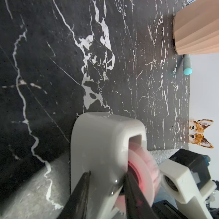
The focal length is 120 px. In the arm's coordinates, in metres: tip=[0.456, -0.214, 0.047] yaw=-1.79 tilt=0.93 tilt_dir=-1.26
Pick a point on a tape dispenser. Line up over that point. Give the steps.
Tape dispenser: at (96, 139)
Spot straight below the gripper: (107, 179)
Offset right in the image ≈ -0.005 m
Offset up in the image ≈ 0.029 m
Image right, in the arm's axes = (cos(yaw), sin(yaw)) = (cos(-1.79), sin(-1.79)) = (-0.217, -0.976)
Image up, in the arm's axes = (-sin(yaw), cos(yaw)) = (0.976, -0.217)
Move = offset right × image right + offset up × image up = -0.005 × (-0.217, -0.976) + 0.029 × (0.976, -0.217) = (0.029, -0.001) m
Goal = tip + move = (0.456, -0.214) + (0.029, -0.001) = (0.485, -0.215) m
Length of the move = √(0.029² + (-0.001)²) = 0.029 m
Lined up before moving (within 0.02 m)? 0.029 ≥ 0.02, so no
